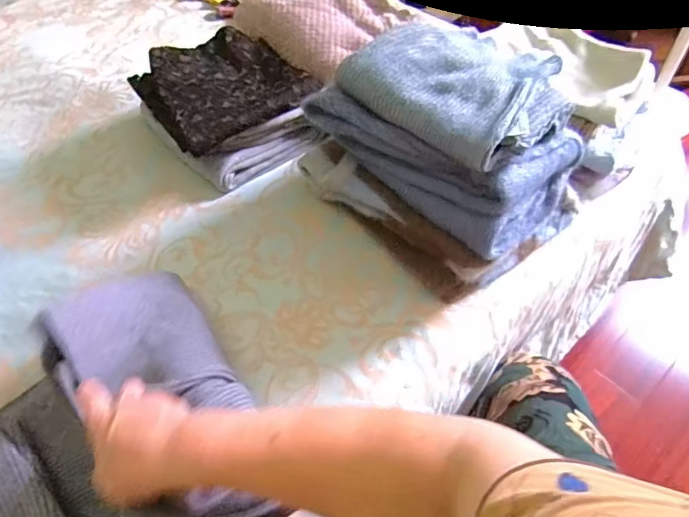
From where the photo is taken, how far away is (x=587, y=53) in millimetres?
776

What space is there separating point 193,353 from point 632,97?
705 mm

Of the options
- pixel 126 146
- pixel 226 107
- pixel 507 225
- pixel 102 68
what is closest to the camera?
pixel 507 225

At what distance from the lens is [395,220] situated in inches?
26.14

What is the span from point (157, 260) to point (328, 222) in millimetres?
260

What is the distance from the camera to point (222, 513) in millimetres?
442

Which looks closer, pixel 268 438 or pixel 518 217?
pixel 268 438

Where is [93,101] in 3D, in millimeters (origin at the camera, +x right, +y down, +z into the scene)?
(-501, -314, 976)

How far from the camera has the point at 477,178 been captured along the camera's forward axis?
1.820ft

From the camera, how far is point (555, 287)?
2.404ft

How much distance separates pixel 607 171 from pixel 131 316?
704 millimetres

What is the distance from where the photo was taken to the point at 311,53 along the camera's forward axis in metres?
0.823

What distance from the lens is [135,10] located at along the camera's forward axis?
126.4cm

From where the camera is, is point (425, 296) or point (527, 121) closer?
point (527, 121)

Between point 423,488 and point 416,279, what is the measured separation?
38.2 centimetres

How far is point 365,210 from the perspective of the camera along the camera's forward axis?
0.706 m

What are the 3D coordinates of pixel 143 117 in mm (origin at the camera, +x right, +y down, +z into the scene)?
(-378, -265, 921)

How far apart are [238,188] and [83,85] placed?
0.489m

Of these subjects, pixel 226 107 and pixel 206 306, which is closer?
pixel 206 306

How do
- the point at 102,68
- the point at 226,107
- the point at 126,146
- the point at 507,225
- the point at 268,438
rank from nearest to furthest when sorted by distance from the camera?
the point at 268,438, the point at 507,225, the point at 226,107, the point at 126,146, the point at 102,68

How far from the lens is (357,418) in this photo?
0.344m

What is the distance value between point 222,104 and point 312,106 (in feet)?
0.660

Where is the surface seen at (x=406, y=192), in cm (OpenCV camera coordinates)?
(8.0, -8.5, 62.8)
